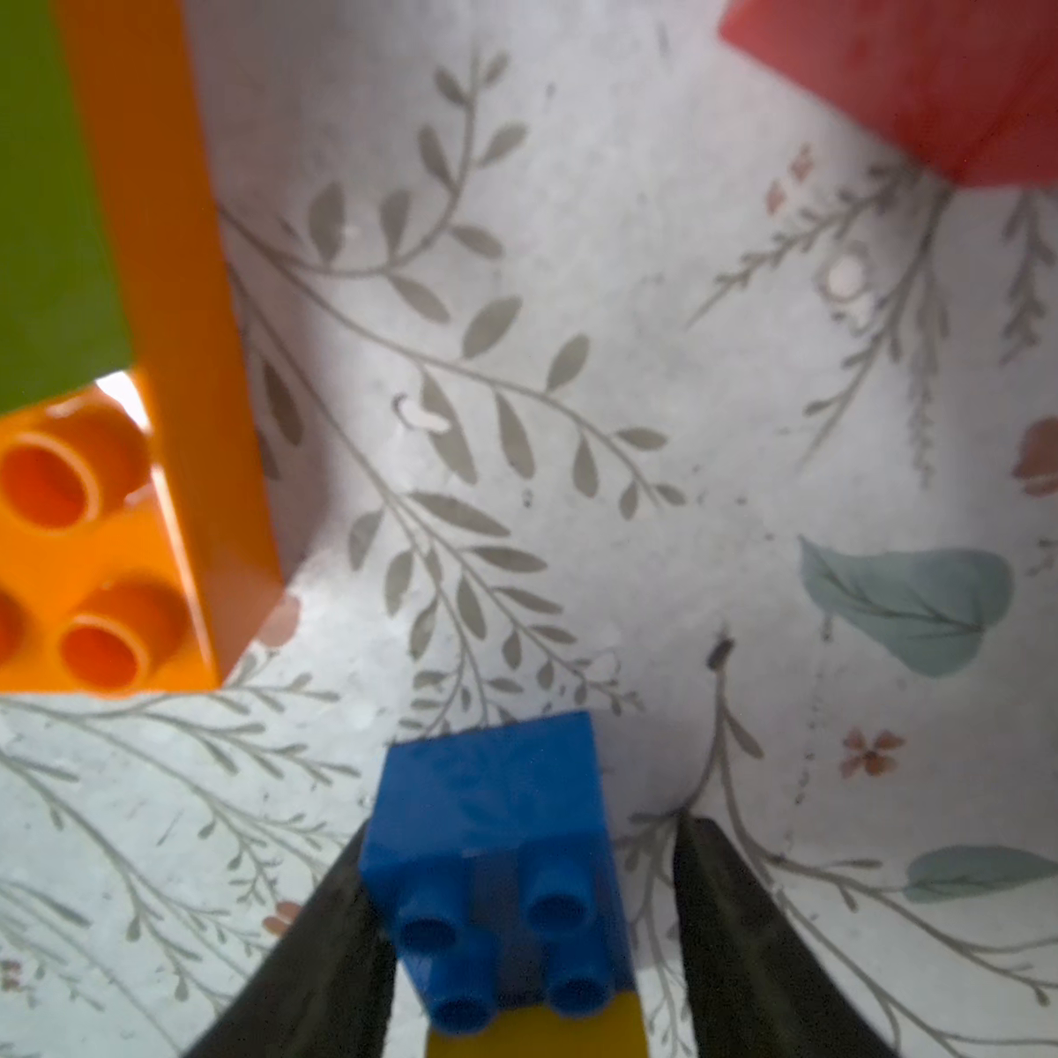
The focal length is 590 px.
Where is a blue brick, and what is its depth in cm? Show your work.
Location: (488, 806)
Edge pixels: (370, 900), (614, 858)
Size in pixels = √((614 - 370)² + (900 - 858)²) = 248 px
True size ≈ 3.1 cm
Depth = focal length · true size / size in pixels = 590 · 3.1 / 248 = 7.4 cm
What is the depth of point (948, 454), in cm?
7.6
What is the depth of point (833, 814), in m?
0.100
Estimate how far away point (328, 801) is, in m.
0.096
